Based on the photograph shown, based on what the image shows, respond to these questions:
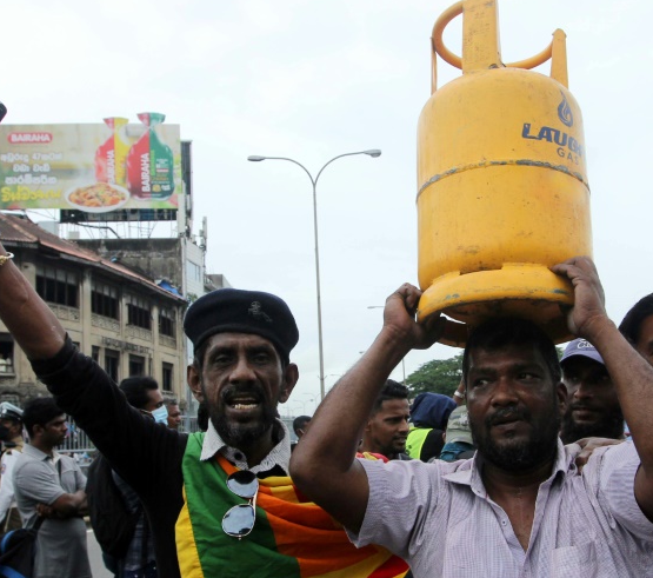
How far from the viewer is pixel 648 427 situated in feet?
6.16

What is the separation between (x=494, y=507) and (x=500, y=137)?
942mm

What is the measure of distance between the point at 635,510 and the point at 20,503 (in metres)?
4.35

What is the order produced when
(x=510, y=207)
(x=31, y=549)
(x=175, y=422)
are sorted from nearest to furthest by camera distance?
1. (x=510, y=207)
2. (x=31, y=549)
3. (x=175, y=422)

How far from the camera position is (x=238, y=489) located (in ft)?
7.96

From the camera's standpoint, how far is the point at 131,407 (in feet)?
8.16

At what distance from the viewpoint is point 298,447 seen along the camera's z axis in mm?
2066

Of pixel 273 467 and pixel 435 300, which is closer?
pixel 435 300

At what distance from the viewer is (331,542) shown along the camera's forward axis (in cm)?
242

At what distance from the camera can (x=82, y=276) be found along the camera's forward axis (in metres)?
34.8

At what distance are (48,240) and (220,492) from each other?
115 feet

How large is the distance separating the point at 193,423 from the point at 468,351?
68.5 ft

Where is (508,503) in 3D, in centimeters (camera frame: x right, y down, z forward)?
(48, 57, 213)

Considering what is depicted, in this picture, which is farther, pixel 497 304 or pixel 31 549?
pixel 31 549

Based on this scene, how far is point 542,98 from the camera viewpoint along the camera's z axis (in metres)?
2.07

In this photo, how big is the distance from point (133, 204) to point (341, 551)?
38.2m

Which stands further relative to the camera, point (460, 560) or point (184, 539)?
point (184, 539)

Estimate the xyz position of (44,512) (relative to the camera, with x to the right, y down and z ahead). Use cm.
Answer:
(-176, 139, 509)

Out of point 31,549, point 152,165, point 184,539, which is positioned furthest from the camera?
point 152,165

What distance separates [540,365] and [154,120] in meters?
39.7

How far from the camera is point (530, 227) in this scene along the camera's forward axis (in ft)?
6.45

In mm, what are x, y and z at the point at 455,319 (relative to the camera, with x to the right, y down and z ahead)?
(368, 87, 2293)

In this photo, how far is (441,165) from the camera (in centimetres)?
211
